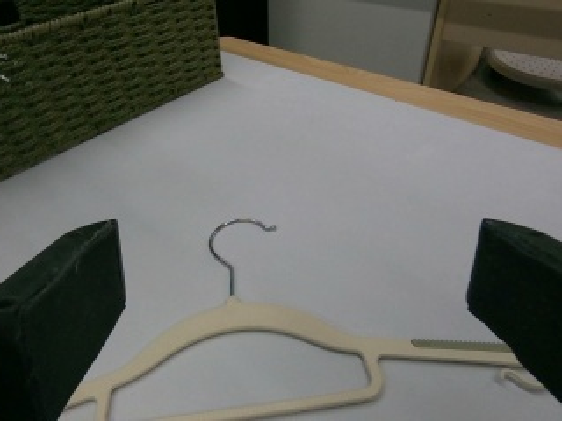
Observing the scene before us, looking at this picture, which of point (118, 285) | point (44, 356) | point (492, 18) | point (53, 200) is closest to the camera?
point (44, 356)

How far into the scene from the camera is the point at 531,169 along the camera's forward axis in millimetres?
339

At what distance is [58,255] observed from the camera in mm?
69

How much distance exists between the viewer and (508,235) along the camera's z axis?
0.269ft

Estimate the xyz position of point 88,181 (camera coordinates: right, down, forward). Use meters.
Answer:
(-0.183, -0.028, 0.353)

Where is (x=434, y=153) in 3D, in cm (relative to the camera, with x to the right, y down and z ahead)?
(14.2, -5.3, 36.2)

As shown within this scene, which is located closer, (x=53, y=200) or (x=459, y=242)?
(x=459, y=242)

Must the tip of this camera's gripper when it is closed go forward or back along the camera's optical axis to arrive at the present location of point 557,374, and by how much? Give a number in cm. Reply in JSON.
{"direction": "back", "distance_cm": 3.9}

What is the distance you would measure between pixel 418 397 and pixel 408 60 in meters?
1.46

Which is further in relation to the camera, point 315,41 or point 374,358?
point 315,41

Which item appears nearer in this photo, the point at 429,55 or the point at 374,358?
the point at 374,358

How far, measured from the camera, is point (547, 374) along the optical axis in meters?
0.07

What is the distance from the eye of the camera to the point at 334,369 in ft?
0.70

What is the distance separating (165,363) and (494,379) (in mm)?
180

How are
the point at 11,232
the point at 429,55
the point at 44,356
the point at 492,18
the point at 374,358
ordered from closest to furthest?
the point at 44,356 → the point at 374,358 → the point at 11,232 → the point at 492,18 → the point at 429,55

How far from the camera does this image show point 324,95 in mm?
460

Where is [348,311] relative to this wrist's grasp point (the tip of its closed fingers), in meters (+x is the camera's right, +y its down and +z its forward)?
(0.039, 0.057, 0.129)

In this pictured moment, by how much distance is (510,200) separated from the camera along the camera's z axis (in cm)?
31.1

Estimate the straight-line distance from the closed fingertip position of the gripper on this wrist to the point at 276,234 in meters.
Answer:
0.18

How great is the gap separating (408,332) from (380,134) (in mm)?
221

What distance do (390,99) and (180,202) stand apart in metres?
0.27

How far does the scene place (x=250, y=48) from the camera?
0.62 m

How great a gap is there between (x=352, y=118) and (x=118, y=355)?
0.32 meters

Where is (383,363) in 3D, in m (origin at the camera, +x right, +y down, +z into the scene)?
(0.057, 0.086, 0.216)

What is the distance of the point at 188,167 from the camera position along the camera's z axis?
1.190ft

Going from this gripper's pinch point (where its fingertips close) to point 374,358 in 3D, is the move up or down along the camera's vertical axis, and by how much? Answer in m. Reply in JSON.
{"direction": "down", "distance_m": 0.077}

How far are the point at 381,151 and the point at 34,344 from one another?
1.139 ft
